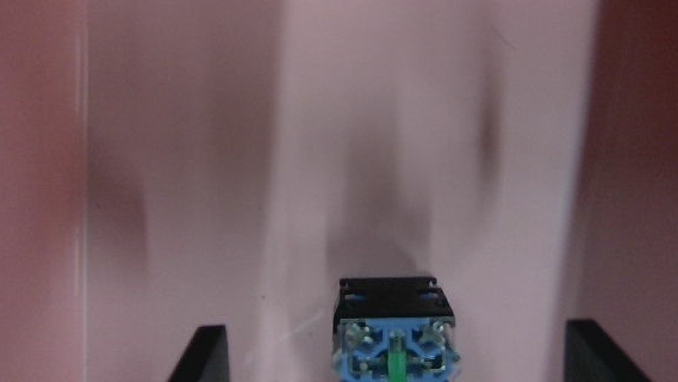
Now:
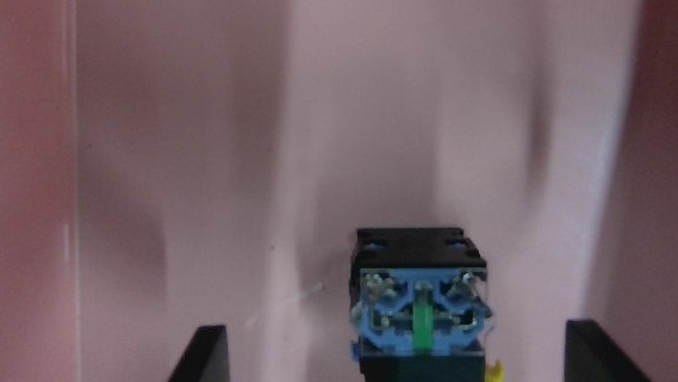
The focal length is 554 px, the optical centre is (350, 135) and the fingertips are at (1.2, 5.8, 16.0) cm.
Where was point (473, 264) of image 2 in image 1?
[442, 313]
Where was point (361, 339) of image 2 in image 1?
out of view
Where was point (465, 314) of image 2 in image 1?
[435, 359]
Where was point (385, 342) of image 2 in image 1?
out of view
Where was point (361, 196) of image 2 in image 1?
[343, 248]
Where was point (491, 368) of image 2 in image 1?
out of view
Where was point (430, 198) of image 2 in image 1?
[405, 250]
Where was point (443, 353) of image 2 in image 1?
out of view
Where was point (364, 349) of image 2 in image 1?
out of view
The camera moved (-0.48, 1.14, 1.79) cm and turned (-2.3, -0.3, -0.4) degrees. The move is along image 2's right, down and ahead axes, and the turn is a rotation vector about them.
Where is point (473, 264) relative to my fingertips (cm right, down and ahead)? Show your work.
Same point in image 1: (442, 313)
Lens distortion: small
Corrected for the turn = (442, 313) rotated by (2.3, 0.3, 0.4) degrees = (443, 290)
Disparity in x = 443 - 473 = -30 px
Pixels from centre = 443 - 350 = 93 px
Depth = (focal length * move right - pixels from centre * move ahead) / disparity = (554 * (-0.48) - 93 * 1.79) / (-30) = (-265.92 - 166.47) / (-30) = -432.39 / (-30) = 14.4 cm
Right of the camera = (x - centre x) * depth / focal length = (473 - 350) * 14.4 / 554 = 3.2 cm
Down from the camera = (y - centre y) * depth / focal length = (264 - 135) * 14.4 / 554 = 3.4 cm
From the fingertips = (right, down, depth) - fingertips = (3.2, 3.4, 14.4) - (1.2, 5.8, 16.0) = (2.0, -2.4, -1.6) cm
Between the fingers? no
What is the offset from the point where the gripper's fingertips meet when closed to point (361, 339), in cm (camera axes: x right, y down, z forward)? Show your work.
Same point in image 1: out of view, so can't triangulate
Depth by eye ≈ 14.3 cm
Right of the camera = (x - centre x) * depth / focal length = (361 - 350) * 14.3 / 554 = 0.3 cm
Down from the camera = (y - centre y) * depth / focal length = (339 - 135) * 14.3 / 554 = 5.3 cm
From the fingertips = (right, down, depth) - fingertips = (0.3, 5.3, 14.3) - (1.2, 5.8, 16.0) = (-0.9, -0.5, -1.7) cm
Between the fingers? yes
